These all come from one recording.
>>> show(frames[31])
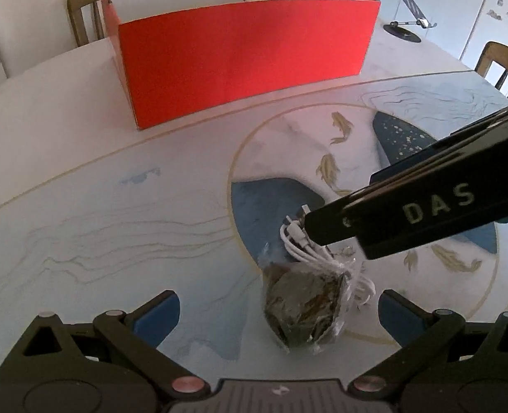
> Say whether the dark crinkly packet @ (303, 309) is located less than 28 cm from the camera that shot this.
Yes
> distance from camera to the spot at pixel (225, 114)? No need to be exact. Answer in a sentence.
From the viewpoint of this photo, the spot at pixel (225, 114) is 29 cm away.
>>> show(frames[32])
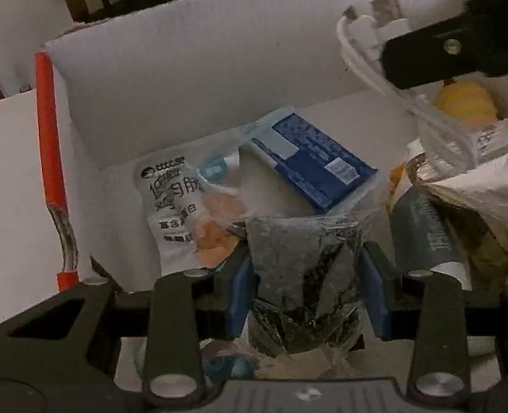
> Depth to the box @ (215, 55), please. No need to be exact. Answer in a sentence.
The camera sees the box @ (215, 55) at a depth of 25 cm.
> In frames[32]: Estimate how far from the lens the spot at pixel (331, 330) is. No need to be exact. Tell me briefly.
The spot at pixel (331, 330) sits 15 cm from the camera.
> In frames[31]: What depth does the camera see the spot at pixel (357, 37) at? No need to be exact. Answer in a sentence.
The distance from the camera to the spot at pixel (357, 37) is 30 cm.
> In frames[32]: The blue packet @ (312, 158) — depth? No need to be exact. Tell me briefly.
The blue packet @ (312, 158) is at a depth of 27 cm.
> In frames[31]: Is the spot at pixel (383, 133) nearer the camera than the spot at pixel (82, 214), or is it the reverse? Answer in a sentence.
Of the spot at pixel (383, 133) and the spot at pixel (82, 214), nearest the camera position is the spot at pixel (82, 214).
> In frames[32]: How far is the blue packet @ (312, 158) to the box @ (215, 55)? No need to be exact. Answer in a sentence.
Taking depth into account, the blue packet @ (312, 158) and the box @ (215, 55) are 8 cm apart.
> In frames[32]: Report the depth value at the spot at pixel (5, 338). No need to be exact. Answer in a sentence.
The image puts the spot at pixel (5, 338) at a depth of 7 cm.
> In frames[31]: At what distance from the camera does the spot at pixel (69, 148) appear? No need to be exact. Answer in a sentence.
Looking through the camera, the spot at pixel (69, 148) is about 26 cm away.
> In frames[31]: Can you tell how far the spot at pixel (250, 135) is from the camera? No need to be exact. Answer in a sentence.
The scene depth at the spot at pixel (250, 135) is 28 cm.
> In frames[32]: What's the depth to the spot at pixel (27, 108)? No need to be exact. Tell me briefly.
The depth of the spot at pixel (27, 108) is 32 cm.
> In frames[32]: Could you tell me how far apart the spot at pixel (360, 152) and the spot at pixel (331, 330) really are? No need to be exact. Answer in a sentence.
The Euclidean distance from the spot at pixel (360, 152) to the spot at pixel (331, 330) measures 18 cm.
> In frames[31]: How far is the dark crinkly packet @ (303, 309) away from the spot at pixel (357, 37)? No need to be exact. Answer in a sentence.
A straight line from the dark crinkly packet @ (303, 309) to the spot at pixel (357, 37) would be 31 cm long.
